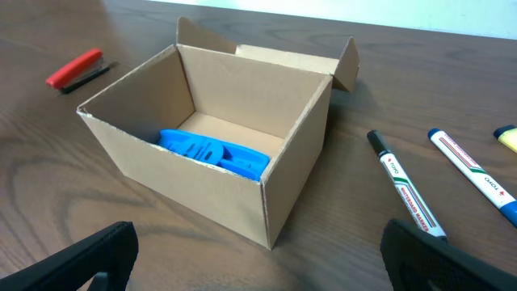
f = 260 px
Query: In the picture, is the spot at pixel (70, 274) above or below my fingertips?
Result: The spot at pixel (70, 274) appears below the fingertips in the picture.
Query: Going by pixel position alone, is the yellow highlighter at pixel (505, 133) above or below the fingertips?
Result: The yellow highlighter at pixel (505, 133) appears above the fingertips in the frame.
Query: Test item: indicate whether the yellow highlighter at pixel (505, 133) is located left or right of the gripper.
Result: To line up with the yellow highlighter at pixel (505, 133), the gripper must shift right.
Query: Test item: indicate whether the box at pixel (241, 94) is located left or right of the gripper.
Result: To line up with the box at pixel (241, 94), the gripper must shift left.
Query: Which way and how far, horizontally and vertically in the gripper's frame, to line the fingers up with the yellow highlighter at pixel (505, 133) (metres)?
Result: To line the gripper up with the yellow highlighter at pixel (505, 133) in its own frame, it should move 0.269m to the right and 0.035m down.
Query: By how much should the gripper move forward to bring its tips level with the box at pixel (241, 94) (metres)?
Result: The forward offset of the box at pixel (241, 94) from the gripper's fingertips along the approach axis is 0.227m.
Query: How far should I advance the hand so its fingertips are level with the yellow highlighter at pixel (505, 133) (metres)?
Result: The forward offset of the yellow highlighter at pixel (505, 133) from the gripper's fingertips along the approach axis is 0.191m.
